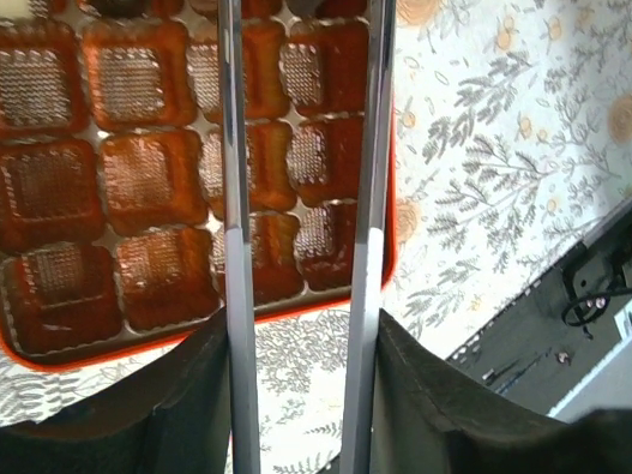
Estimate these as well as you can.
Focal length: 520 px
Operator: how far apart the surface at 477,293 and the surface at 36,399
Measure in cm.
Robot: 29.1 centimeters or so.
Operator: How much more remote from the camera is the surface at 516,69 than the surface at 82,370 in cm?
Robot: Roughly 8.8 centimeters.
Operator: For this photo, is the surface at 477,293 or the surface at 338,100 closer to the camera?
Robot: The surface at 338,100, I think.
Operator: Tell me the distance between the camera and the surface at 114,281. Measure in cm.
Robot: Estimated at 22.4 centimeters.
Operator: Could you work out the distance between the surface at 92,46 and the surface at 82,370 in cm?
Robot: Around 16.1 centimeters, point to point.
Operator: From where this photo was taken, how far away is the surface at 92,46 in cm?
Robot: Approximately 20.7 centimeters.
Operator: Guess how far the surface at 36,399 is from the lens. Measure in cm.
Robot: Looks like 25.9 centimeters.
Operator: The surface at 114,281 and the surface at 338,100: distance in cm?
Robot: It's about 13.5 centimeters.
